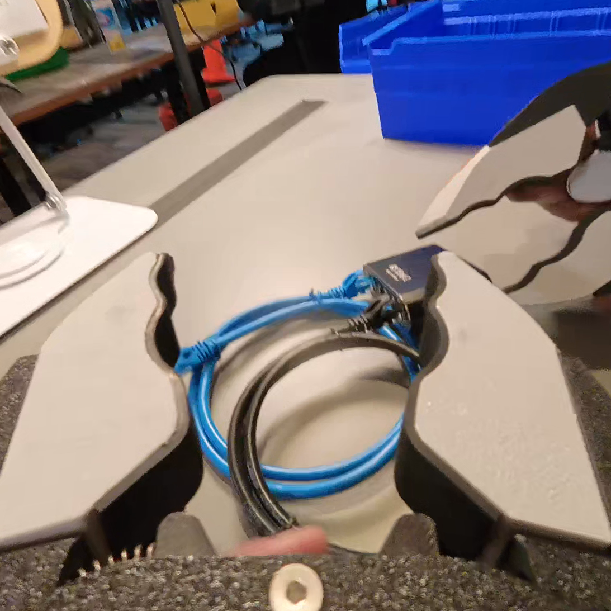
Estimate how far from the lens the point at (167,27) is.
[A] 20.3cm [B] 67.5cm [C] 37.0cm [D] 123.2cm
B
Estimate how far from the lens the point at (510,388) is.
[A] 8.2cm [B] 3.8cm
A
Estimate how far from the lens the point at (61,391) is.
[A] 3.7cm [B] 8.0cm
B
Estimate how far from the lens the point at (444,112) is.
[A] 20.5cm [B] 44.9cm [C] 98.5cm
B
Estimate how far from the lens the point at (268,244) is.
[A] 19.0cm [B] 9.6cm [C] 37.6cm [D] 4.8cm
C
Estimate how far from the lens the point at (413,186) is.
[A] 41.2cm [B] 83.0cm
A
